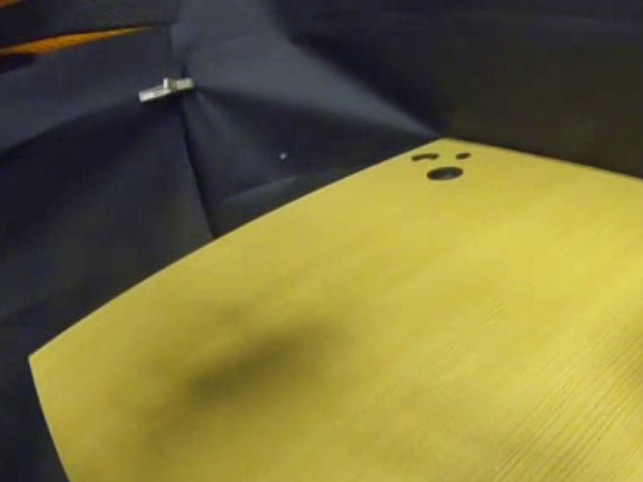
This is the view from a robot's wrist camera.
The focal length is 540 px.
(1) Camera-to-point (488, 175) range (mm)? Digits only.
Solution: 727
(2) Given point (156, 441) and point (614, 463), return the one closer to the camera.
Solution: point (614, 463)
(3) How far does the camera sit from point (539, 271) (mm)? Digits only.
Solution: 472
(4) Let me know the depth of point (473, 208). Report lengths in mm. Digits only.
Solution: 633
(5) In this picture, how far from the camera is point (227, 306) (mm)? Digits only.
Solution: 564
(6) How far are point (156, 441) and point (473, 208) from each other (mm)? Digits only.
Solution: 459
